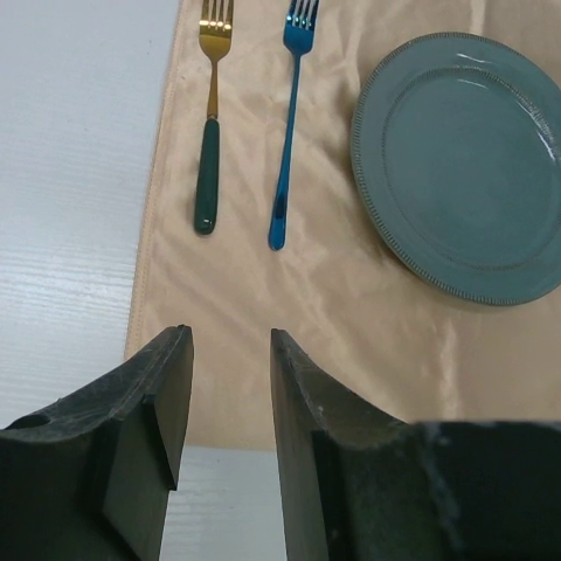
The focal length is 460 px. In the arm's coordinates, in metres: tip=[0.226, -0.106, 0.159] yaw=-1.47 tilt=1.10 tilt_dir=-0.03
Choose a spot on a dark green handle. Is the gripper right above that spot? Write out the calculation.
Dark green handle: at (207, 192)
Spot straight below the gripper: (183, 353)
Error right in the picture ≈ 0.011 m
Error up in the picture ≈ 0.106 m
Picture right, in the arm's axes = (cos(yaw), sin(yaw)) = (cos(-1.47), sin(-1.47)) = (0.101, -0.995)
Picture up, in the arm's axes = (-sin(yaw), cos(yaw)) = (0.995, 0.101)
Move = error right * picture right + error up * picture up = 0.011 * (0.101, -0.995) + 0.106 * (0.995, 0.101) = (0.107, 0.000) m
Goal = tip + move = (0.226, -0.106) + (0.107, 0.000) = (0.333, -0.106) m
Distance to move = sqrt(0.107^2 + 0.000^2) = 0.107 m
Lined up (within 0.02 m)? 0.107 >= 0.02, so no
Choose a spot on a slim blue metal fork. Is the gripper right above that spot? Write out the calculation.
Slim blue metal fork: at (300, 28)
Spot straight below the gripper: (183, 353)
Error right in the picture ≈ 0.079 m
Error up in the picture ≈ 0.247 m
Picture right, in the arm's axes = (cos(yaw), sin(yaw)) = (cos(-1.47), sin(-1.47)) = (0.101, -0.995)
Picture up, in the arm's axes = (-sin(yaw), cos(yaw)) = (0.995, 0.101)
Move = error right * picture right + error up * picture up = 0.079 * (0.101, -0.995) + 0.247 * (0.995, 0.101) = (0.254, -0.054) m
Goal = tip + move = (0.226, -0.106) + (0.254, -0.054) = (0.480, -0.160) m
Distance to move = sqrt(0.254^2 + (-0.054)^2) = 0.260 m
Lined up (within 0.02 m)? 0.260 >= 0.02, so no
